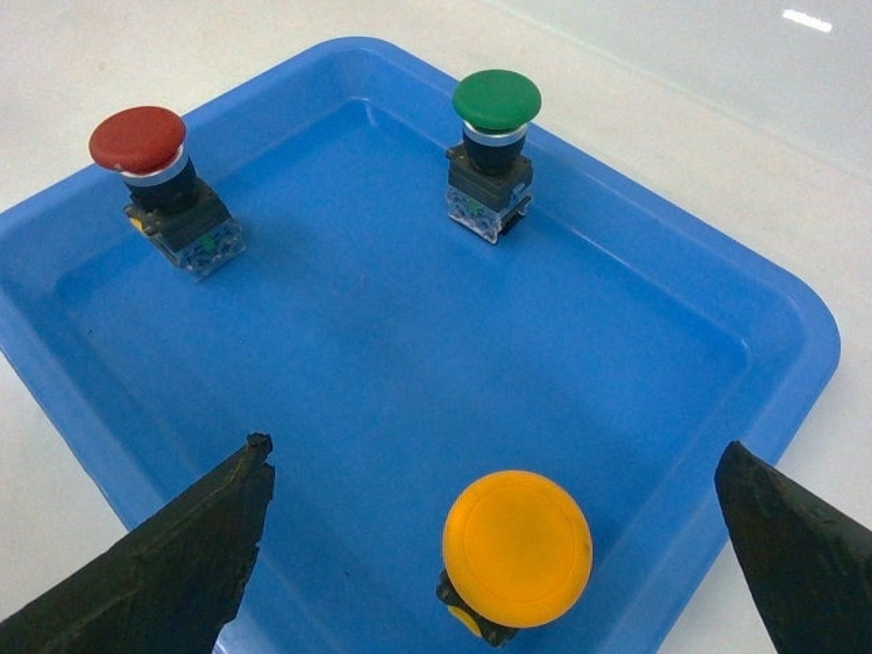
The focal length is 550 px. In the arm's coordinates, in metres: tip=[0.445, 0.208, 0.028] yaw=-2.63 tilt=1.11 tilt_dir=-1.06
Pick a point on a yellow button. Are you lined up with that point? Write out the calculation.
Yellow button: at (517, 549)
Spot straight below the gripper: (477, 525)
Offset right in the image ≈ 0.010 m
Offset up in the image ≈ -0.006 m
Image right, in the arm's axes = (cos(yaw), sin(yaw)) = (cos(-2.63), sin(-2.63)) = (-0.872, -0.490)
Image up, in the arm's axes = (-sin(yaw), cos(yaw)) = (0.490, -0.872)
Move = offset right × image right + offset up × image up = 0.010 × (-0.872, -0.490) + (-0.006) × (0.490, -0.872) = (-0.012, 0.000) m
Target = tip + move = (0.445, 0.208) + (-0.012, 0.000) = (0.433, 0.208) m
Length of the move = √((-0.012)² + 0.000²) = 0.012 m
Lined up (within 0.02 m)? 0.012 < 0.02, so yes
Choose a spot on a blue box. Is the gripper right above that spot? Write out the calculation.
Blue box: at (763, 292)
Spot straight below the gripper: (477, 525)
Offset right in the image ≈ 0.131 m
Offset up in the image ≈ 0.112 m
Image right, in the arm's axes = (cos(yaw), sin(yaw)) = (cos(-2.63), sin(-2.63)) = (-0.872, -0.490)
Image up, in the arm's axes = (-sin(yaw), cos(yaw)) = (0.490, -0.872)
Move = offset right × image right + offset up × image up = 0.131 × (-0.872, -0.490) + 0.112 × (0.490, -0.872) = (-0.059, -0.162) m
Target = tip + move = (0.445, 0.208) + (-0.059, -0.162) = (0.386, 0.046) m
Length of the move = √((-0.059)² + (-0.162)²) = 0.172 m
Lined up (within 0.02 m)? 0.172 ≥ 0.02, so no
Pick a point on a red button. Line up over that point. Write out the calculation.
Red button: at (138, 141)
Spot straight below the gripper: (477, 525)
Offset right in the image ≈ -0.133 m
Offset up in the image ≈ 0.148 m
Image right, in the arm's axes = (cos(yaw), sin(yaw)) = (cos(-2.63), sin(-2.63)) = (-0.872, -0.490)
Image up, in the arm's axes = (-sin(yaw), cos(yaw)) = (0.490, -0.872)
Move = offset right × image right + offset up × image up = -0.133 × (-0.872, -0.490) + 0.148 × (0.490, -0.872) = (0.188, -0.064) m
Target = tip + move = (0.445, 0.208) + (0.188, -0.064) = (0.633, 0.144) m
Length of the move = √(0.188² + (-0.064)²) = 0.199 m
Already lined up (within 0.02 m)? 0.199 ≥ 0.02, so no
